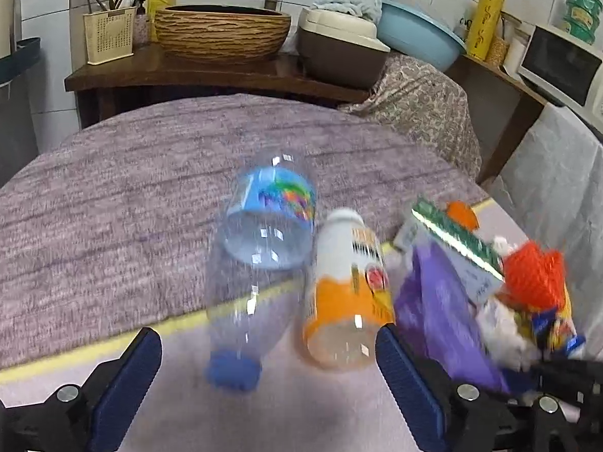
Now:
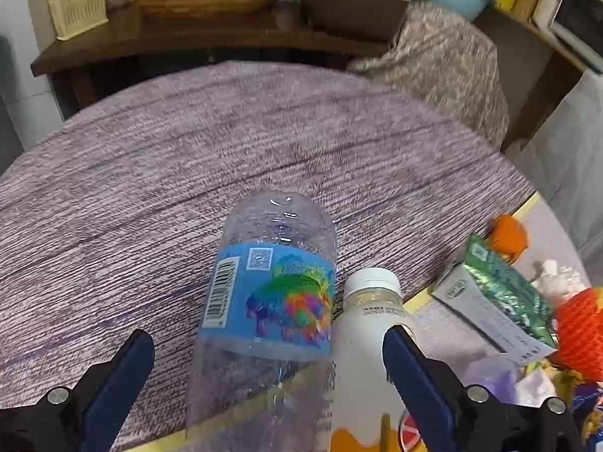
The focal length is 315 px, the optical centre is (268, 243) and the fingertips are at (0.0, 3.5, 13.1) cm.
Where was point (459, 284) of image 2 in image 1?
[412, 229]
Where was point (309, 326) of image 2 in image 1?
[298, 211]
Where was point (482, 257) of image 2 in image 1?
[428, 210]
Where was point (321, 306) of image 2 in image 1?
[306, 205]
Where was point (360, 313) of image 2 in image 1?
[334, 225]
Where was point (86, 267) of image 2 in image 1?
[127, 206]
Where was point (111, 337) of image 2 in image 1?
[144, 248]
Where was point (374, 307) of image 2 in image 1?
[344, 221]
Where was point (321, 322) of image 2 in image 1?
[306, 213]
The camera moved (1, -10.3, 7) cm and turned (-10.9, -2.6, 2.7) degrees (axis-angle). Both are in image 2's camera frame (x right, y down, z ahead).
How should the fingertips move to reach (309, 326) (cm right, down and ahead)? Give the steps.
Match in image 1: (298, 211)
Lens distortion: small
Without the rotation = (298, 211) rotated by (10.9, 2.6, -2.7) degrees = (311, 146)
Disparity in y = 146 - 326 = -180 px
Pixels from centre = 146 - 243 = -97 px
Depth = (focal length × move down - pixels from centre × move ahead) / disparity = (315 × (-10.3) - (-97) × 7) / (-180) = (-3244.5 - (-679)) / (-180) = -2565.5 / (-180) = 14.3 cm
Right of the camera ≈ 1.9 cm
Down from the camera ≈ 3.9 cm
Offset = (right, down, depth) - fingertips = (1.9, 3.9, 14.3) - (0.0, 3.5, 13.1) = (1.9, 0.4, 1.2) cm
Between the fingers? maybe
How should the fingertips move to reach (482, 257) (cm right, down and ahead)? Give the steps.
Match in image 1: (428, 210)
Lens distortion: too large to triangulate
Estimated depth ≈ 19.2 cm
Right of the camera ≈ 15.6 cm
Down from the camera ≈ 1.0 cm
Offset = (right, down, depth) - fingertips = (15.6, 1.0, 19.2) - (0.0, 3.5, 13.1) = (15.6, -2.5, 6.1) cm
Between the fingers? no
